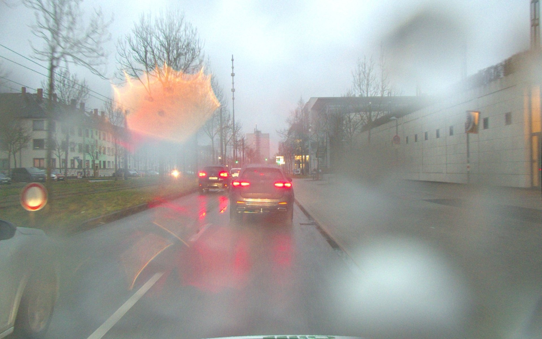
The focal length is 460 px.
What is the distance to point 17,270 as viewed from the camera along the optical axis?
136 inches

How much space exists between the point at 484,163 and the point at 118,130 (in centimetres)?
3948

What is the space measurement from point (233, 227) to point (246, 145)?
214cm

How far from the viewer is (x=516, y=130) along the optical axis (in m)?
22.7

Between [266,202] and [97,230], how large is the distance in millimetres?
4288

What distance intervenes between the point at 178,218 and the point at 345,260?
727 centimetres

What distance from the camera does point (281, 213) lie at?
12356mm

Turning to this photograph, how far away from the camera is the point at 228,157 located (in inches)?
483

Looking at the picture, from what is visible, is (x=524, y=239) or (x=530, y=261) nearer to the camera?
(x=530, y=261)

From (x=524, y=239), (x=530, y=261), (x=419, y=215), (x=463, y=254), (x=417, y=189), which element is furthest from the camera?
(x=417, y=189)

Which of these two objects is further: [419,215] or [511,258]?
[419,215]

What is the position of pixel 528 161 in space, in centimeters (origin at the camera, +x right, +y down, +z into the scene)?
(1204, -24, 2171)

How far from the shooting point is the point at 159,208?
16.7 metres

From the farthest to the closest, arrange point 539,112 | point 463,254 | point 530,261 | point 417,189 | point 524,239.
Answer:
point 417,189, point 539,112, point 524,239, point 463,254, point 530,261

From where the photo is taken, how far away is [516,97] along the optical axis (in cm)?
2259

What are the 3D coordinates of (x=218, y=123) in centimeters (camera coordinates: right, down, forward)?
(-656, -472, 5285)

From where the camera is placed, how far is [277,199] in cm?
1229

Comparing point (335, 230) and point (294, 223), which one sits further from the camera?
point (294, 223)

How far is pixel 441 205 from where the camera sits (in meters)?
15.5

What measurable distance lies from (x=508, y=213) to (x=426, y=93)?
1961 cm

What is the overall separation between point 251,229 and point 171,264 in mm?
5262

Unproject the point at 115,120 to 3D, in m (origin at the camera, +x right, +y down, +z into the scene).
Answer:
(-18.00, -4.93, 51.32)

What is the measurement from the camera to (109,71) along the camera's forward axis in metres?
13.7
